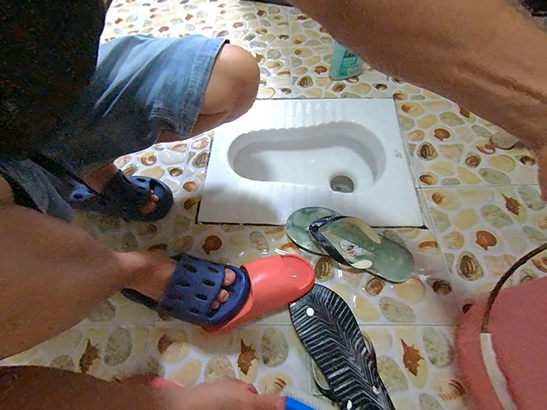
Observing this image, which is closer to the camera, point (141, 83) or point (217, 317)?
point (141, 83)

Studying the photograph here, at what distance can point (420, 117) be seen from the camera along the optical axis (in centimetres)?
69.2

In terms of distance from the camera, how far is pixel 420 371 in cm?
42.6

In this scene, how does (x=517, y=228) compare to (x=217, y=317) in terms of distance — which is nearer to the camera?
(x=217, y=317)

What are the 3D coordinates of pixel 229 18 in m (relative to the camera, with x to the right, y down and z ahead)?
(-0.182, -0.764, 0.987)

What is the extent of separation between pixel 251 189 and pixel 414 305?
431 mm

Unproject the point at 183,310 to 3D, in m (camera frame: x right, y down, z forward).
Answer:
(-0.165, 0.194, 0.441)

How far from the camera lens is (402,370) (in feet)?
1.409

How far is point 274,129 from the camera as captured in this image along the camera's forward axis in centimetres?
69.6

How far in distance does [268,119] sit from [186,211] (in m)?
0.357

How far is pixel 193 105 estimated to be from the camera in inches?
16.04

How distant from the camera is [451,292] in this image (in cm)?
47.8

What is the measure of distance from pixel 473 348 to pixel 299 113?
0.667 meters

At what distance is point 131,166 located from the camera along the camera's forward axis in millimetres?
655

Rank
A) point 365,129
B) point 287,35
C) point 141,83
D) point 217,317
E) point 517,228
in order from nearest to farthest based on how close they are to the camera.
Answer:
1. point 141,83
2. point 217,317
3. point 517,228
4. point 365,129
5. point 287,35

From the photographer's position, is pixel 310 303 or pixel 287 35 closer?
pixel 310 303

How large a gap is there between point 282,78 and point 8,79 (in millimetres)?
657

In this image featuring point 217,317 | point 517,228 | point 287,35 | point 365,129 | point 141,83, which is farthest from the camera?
point 287,35

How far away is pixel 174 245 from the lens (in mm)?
549

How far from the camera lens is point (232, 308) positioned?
0.449 meters

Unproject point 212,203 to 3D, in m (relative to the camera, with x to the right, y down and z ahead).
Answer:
(-0.151, -0.005, 0.600)

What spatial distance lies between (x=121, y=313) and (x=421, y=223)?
674 millimetres

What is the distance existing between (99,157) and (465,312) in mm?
726
